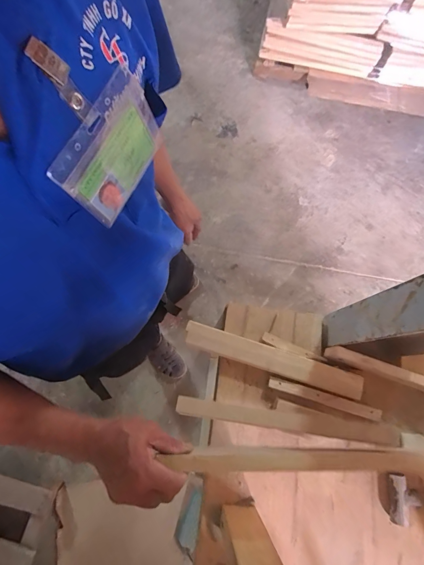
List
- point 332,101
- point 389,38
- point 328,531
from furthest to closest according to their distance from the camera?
point 332,101, point 389,38, point 328,531

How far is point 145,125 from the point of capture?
0.280 m

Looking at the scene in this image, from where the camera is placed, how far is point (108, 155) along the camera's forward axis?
25.8cm

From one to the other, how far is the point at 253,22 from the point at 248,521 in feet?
7.422

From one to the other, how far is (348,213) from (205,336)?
1.209 meters

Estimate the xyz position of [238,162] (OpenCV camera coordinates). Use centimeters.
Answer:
(13.3, -59.9, 163.5)

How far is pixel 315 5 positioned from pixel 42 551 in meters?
2.433

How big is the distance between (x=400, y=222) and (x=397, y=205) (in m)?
0.083

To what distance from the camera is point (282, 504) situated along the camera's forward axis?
0.617 meters

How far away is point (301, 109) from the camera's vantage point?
1.724 m

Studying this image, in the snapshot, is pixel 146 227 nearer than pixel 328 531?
Yes

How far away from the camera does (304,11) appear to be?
4.715ft

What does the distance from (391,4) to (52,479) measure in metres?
2.341

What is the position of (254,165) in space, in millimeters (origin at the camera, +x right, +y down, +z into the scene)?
(211, -588, 1640)

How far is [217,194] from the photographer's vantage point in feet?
5.230

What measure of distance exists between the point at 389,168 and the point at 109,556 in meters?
2.081

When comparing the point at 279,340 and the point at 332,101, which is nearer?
the point at 279,340

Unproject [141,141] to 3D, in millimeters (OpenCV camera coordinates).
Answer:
(-61, -122, 282)

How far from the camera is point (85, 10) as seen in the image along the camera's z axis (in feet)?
0.702

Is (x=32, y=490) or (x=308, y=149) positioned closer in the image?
(x=32, y=490)

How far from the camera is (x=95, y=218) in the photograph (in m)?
0.274

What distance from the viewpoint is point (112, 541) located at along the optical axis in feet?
3.997

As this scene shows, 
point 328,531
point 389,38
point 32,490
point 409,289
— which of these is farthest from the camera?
point 389,38
